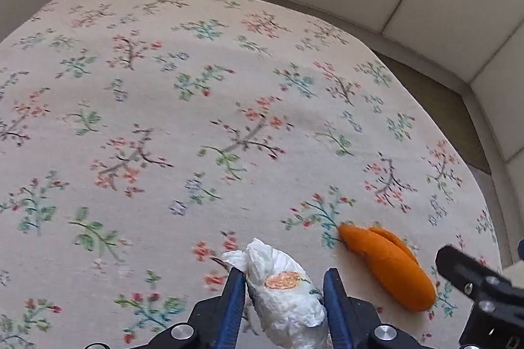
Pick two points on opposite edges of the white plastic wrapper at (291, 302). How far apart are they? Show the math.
Actual span ≈ 2.4 cm
Edge pixels: (259, 320), (315, 289)
Span in pixels = √((315 − 259)² + (320 − 289)²) = 64 px
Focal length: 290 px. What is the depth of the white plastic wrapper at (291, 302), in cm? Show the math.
Distance = focal length × actual span / span in pixels = 290 × 2.4 / 64 = 10.9 cm
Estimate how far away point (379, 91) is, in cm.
29.6
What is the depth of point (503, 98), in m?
0.698
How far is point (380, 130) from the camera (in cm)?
26.2
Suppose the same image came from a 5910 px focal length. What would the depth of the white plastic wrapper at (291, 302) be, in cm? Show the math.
Distance = focal length × actual span / span in pixels = 5910 × 2.4 / 64 = 221.6 cm
